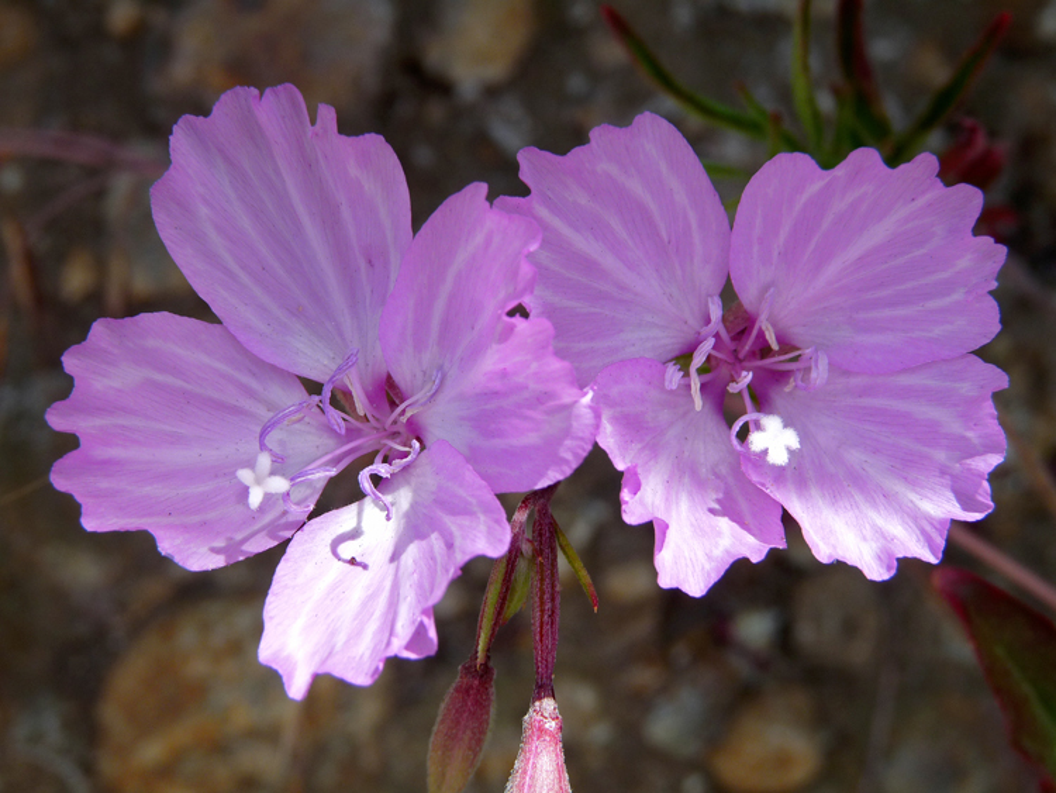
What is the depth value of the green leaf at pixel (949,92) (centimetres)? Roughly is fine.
12 centimetres

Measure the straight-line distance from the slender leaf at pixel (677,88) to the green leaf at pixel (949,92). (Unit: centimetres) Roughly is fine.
2 centimetres

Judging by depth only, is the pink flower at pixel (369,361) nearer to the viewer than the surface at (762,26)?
Yes

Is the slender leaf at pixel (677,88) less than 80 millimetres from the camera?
No

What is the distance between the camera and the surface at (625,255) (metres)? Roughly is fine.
0.09 metres

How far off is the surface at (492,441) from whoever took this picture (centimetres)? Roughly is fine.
9 centimetres

